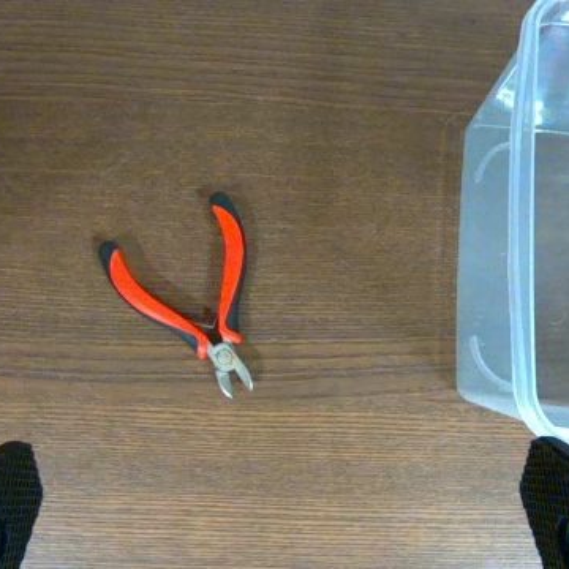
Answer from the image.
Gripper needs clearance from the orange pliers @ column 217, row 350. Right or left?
Right.
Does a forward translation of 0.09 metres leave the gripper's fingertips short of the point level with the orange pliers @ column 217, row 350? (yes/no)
Yes.
